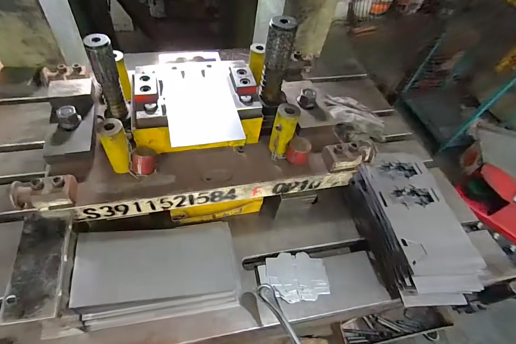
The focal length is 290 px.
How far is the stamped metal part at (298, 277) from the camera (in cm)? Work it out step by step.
Edge pixels: (259, 277), (328, 277)
Real size: about 12.9 cm
Size in pixels = 328 - 259 = 69 px
Depth = focal length * real size / size in pixels = 290 * 12.9 / 69 = 54.2 cm
